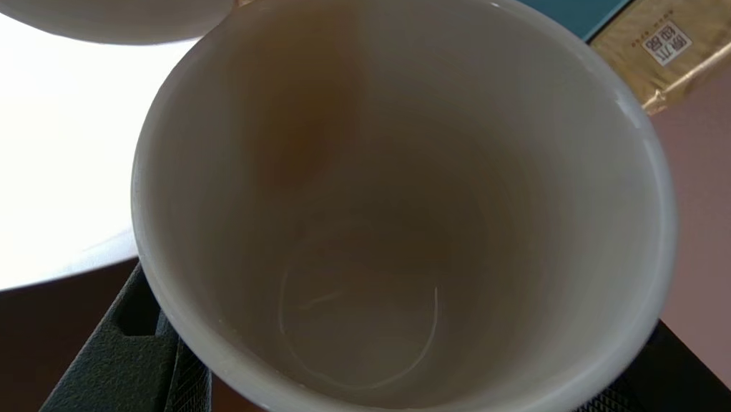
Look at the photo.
<question>hey which is further back, the point at column 8, row 36 or the point at column 219, row 90</question>
<answer>It's the point at column 8, row 36.</answer>
<question>hey which is further back, the point at column 723, row 212 or the point at column 538, row 266</question>
<answer>It's the point at column 723, row 212.</answer>
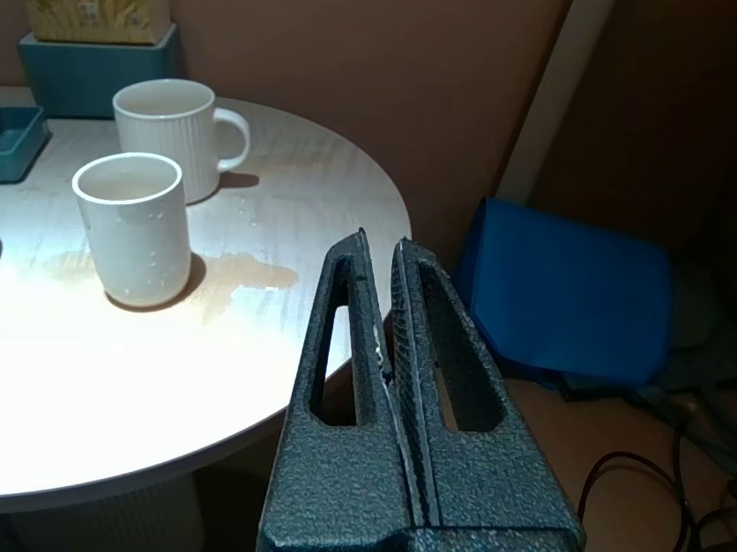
<question>hey which is further back, the point at column 681, row 26 or the point at column 713, row 209</question>
<answer>It's the point at column 713, row 209.</answer>
